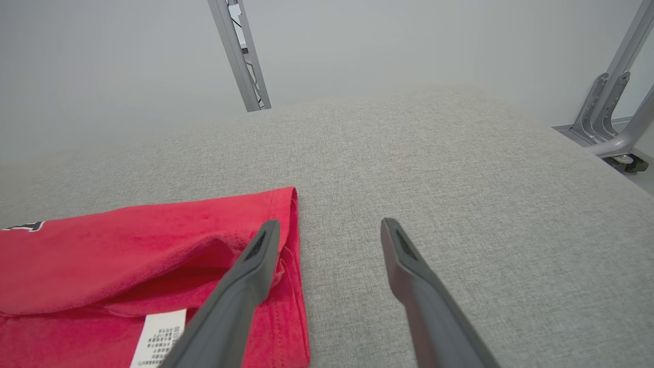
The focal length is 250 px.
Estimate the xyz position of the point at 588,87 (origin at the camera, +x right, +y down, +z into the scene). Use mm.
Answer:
(788, -348, 719)

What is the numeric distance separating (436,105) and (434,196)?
0.19 metres

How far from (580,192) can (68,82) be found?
973mm

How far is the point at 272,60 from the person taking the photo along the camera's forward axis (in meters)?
0.62

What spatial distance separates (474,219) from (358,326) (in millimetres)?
117

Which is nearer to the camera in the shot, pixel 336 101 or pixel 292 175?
pixel 292 175

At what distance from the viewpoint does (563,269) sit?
0.15 m

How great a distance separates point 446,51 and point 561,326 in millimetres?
704

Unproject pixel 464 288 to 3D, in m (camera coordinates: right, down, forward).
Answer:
(0.082, 0.051, 0.150)

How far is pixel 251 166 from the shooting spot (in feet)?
0.84

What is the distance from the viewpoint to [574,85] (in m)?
0.71

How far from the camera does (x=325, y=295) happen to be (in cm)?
15.4

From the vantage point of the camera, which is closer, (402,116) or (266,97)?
(402,116)

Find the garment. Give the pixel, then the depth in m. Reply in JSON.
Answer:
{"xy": [127, 246], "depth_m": 0.183}

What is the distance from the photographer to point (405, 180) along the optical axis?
0.721 feet

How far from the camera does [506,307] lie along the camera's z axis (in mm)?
139

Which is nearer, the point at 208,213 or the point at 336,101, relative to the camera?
the point at 208,213

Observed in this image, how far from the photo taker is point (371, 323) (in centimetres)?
14.1
